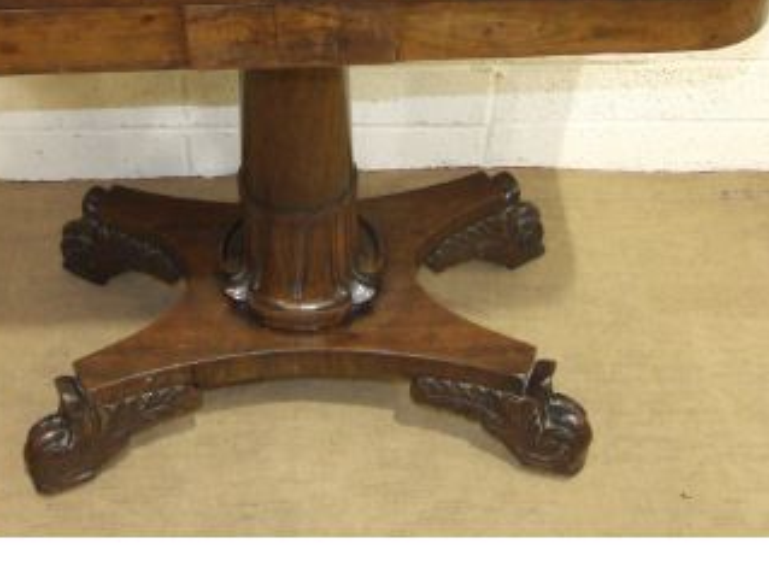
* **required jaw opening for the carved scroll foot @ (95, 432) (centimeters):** 9.6
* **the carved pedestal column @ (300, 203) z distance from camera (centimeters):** 190.2
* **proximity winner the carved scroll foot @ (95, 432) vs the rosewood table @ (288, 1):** rosewood table
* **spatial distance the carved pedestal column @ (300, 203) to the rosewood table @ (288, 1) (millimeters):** 424
